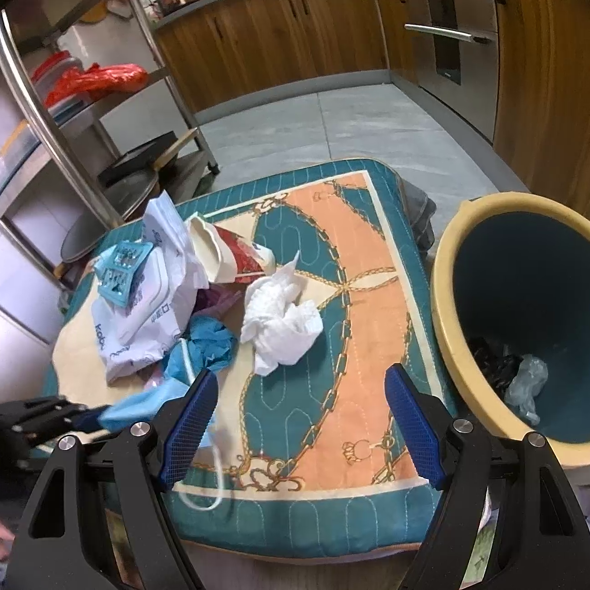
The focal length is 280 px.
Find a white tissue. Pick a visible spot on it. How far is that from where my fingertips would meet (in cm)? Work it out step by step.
Where the fingertips would meet: at (305, 377), depth ≈ 12.9 cm
White tissue: at (280, 328), depth ≈ 19.0 cm
Ahead = object depth − fingertip depth = 19.0 − 12.9 = 6.1 cm
Right of the fingertips ≈ -1.6 cm
Down from the fingertips ≈ -1.7 cm
Straight-line distance = √(ahead² + right² + down²) = √(6.1² + (-1.6)² + (-1.7)²) = 6.5 cm
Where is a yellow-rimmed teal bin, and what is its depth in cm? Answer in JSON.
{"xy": [525, 275], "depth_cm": 26.0}
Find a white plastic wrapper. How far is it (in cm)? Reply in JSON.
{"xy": [167, 318], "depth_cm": 20.9}
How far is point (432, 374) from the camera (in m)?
0.177
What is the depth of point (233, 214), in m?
0.342
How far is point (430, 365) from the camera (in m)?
0.181
